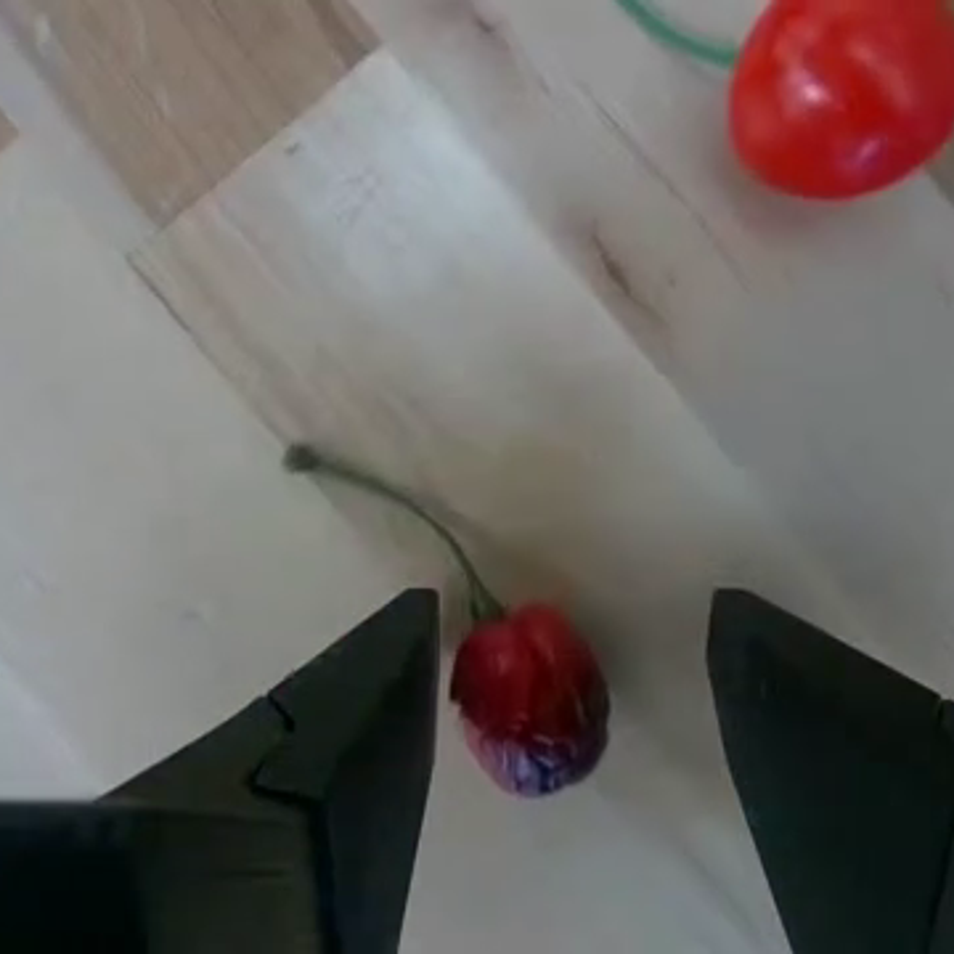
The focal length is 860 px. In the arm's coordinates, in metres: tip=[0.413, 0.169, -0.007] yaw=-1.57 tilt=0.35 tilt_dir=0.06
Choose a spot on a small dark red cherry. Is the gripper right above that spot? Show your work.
Small dark red cherry: at (526, 700)
Going straight down, the gripper lands at: (592, 634)
Offset right in the picture ≈ -0.009 m
Offset up in the picture ≈ -0.006 m
Picture right, in the arm's axes = (cos(yaw), sin(yaw)) = (cos(-1.57), sin(-1.57)) = (0.001, -1.000)
Picture up, in the arm's axes = (-sin(yaw), cos(yaw)) = (1.000, 0.001)
Move = offset right * picture right + offset up * picture up = -0.009 * (0.001, -1.000) + (-0.006) * (1.000, 0.001) = (-0.006, 0.009) m
Target = tip + move = (0.413, 0.169) + (-0.006, 0.009) = (0.407, 0.178) m
Length of the move = sqrt((-0.006)^2 + 0.009^2) = 0.011 m
Lined up (within 0.02 m)? 0.011 < 0.02, so yes
